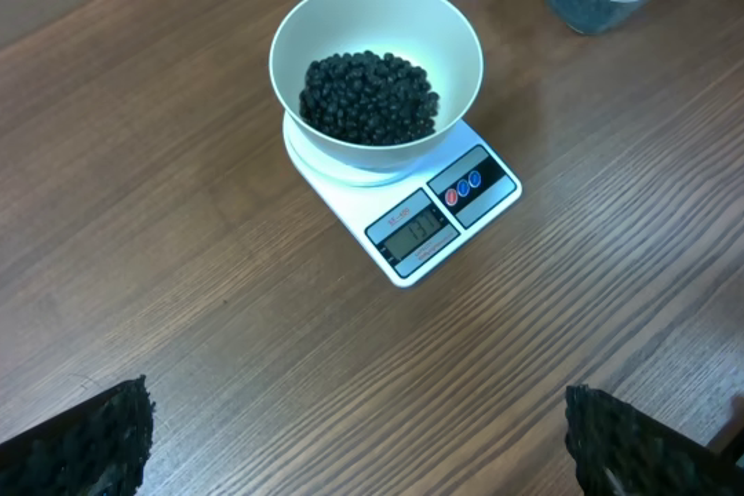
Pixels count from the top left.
Test item: indicate whether the small white scale at (415,211) is located left or right of the gripper.
Right
How far does the hand have to reach forward to get level with the white bowl at (420,29)? A rough figure will do. Spell it out.
Three hundred seventy-one millimetres
Lining up with the white bowl at (420,29) — what's the left/right and up/down move for the gripper? A rough figure will do. Spell it out.
Forty-six millimetres right and seventy-three millimetres up
If we only count the gripper's forward direction, how far is the small white scale at (415,211) from the fingertips? A rough figure will do. Spell it out.
Two hundred ninety-eight millimetres
